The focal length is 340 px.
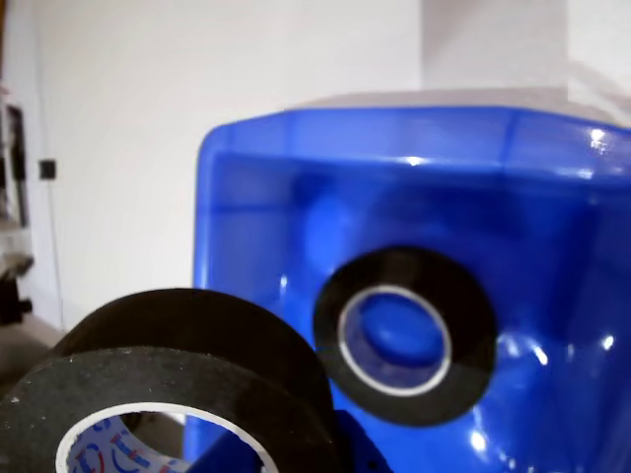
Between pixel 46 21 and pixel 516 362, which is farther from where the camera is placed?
pixel 46 21

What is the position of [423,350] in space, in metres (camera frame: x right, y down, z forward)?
(0.045, 0.045, 0.141)

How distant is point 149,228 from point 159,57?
97 millimetres

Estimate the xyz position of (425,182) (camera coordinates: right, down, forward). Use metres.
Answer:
(0.043, -0.022, 0.131)

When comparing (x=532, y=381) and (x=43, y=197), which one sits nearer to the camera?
(x=532, y=381)

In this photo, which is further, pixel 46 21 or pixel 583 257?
pixel 46 21

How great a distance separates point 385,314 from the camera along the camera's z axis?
0.480ft

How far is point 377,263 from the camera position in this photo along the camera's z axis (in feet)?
0.47

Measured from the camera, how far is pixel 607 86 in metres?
0.10

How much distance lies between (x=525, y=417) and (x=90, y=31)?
31.1cm

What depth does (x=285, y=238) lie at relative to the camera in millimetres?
159

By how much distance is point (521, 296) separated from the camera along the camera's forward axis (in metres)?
0.12

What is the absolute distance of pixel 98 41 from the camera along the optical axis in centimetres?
21.2

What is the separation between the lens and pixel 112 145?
0.22 metres

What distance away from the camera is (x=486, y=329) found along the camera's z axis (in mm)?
129

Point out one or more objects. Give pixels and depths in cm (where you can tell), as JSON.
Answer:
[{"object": "held roll", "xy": [169, 394]}, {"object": "bin", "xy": [403, 336], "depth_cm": 14.4}]

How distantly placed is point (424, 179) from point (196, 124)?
123 mm

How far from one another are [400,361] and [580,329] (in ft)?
0.21
